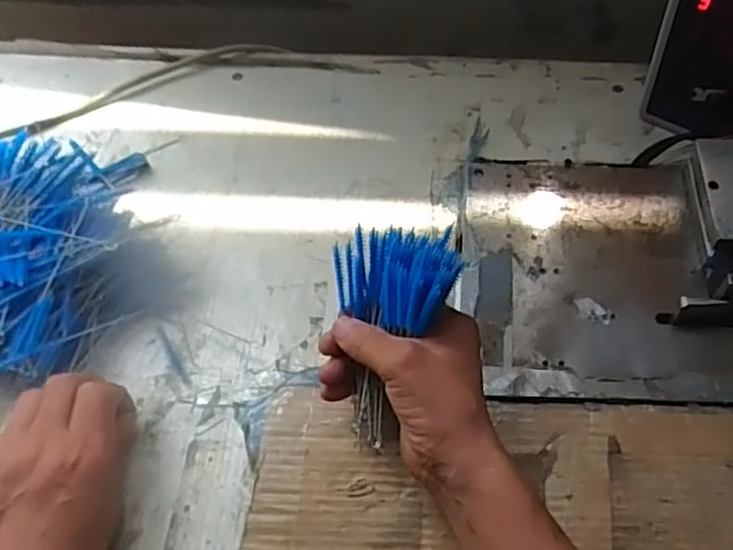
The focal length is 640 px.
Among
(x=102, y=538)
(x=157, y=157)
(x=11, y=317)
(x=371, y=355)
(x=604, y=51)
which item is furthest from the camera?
(x=604, y=51)

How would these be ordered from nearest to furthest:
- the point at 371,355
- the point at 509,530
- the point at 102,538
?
the point at 509,530
the point at 371,355
the point at 102,538

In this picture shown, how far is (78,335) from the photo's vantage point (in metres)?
0.505

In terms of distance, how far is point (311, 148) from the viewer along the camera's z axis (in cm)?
63.1

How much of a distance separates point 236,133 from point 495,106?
0.256 m

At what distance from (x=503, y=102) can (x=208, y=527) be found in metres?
0.457

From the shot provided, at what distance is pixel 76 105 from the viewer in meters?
0.693

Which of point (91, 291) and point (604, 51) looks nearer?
point (91, 291)

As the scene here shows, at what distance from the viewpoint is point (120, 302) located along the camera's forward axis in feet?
1.746

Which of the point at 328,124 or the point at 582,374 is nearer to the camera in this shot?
the point at 582,374

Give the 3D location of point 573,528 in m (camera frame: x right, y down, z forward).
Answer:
(0.137, 0.168, 0.407)

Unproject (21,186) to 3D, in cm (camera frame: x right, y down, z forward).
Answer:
(-24.8, -6.6, 53.1)

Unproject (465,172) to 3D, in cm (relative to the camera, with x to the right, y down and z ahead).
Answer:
(9.2, -9.4, 57.8)

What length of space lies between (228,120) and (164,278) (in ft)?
0.644

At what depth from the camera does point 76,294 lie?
20.38 inches

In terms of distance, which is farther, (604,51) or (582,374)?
(604,51)

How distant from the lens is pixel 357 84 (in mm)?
672

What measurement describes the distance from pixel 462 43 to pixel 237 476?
1.933 ft

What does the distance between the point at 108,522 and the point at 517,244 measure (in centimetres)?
34.6

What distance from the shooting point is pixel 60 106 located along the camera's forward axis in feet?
2.279

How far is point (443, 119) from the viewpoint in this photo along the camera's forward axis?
63.1 cm

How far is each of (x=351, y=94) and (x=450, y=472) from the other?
1.411 feet

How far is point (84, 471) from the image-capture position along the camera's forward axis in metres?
0.416
